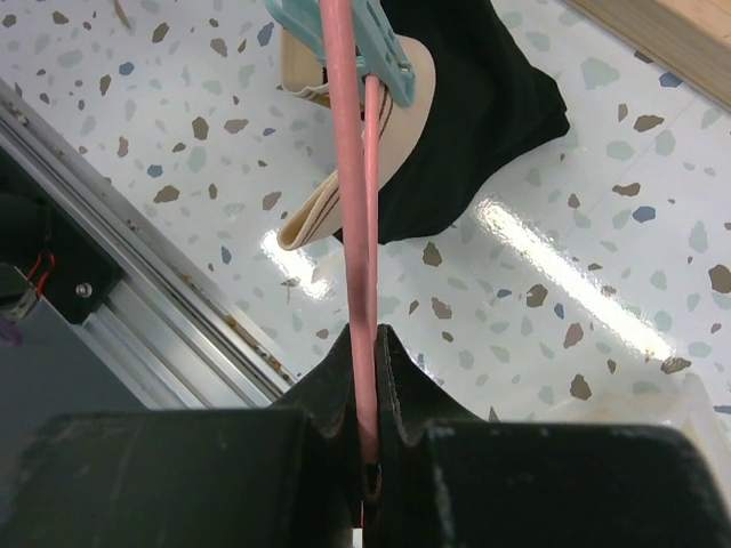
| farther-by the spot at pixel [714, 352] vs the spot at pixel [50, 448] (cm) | 29 |
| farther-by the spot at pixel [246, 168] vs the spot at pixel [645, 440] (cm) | 36 |
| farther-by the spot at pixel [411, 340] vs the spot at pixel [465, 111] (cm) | 6 |
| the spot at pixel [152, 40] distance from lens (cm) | 41 |
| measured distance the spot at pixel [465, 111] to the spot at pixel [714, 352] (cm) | 25 |
